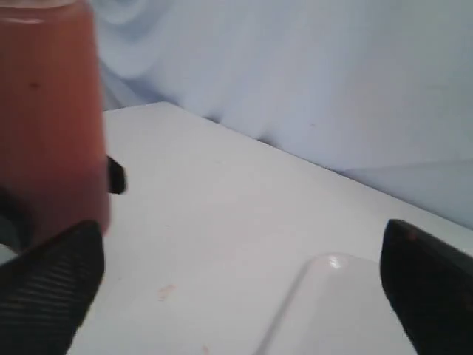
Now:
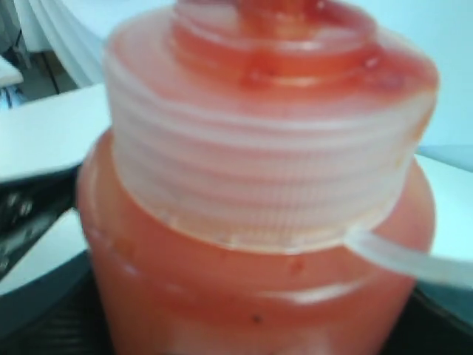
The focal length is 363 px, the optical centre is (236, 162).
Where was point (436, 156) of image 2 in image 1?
[351, 176]
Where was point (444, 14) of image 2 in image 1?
[346, 63]
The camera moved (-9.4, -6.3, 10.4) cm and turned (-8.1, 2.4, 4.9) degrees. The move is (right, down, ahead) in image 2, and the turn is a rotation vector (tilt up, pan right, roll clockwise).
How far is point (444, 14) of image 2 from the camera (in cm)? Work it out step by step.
Same point in image 1: (346, 63)
Lens distortion: small
With the camera's turn undone = (346, 63) rotated by (8.1, -2.4, -4.9) degrees = (323, -2)
Shift in x = 323 - 444 = -121 px
Pixels from centre = 323 - 236 = 87 px
Depth = (focal length · move right - pixels from centre · move ahead) / shift = (363 · (-9.4) - 87 · 10.4) / (-121) = (-3412.2 - 904.8) / (-121) = -4317 / (-121) = 35.7 cm
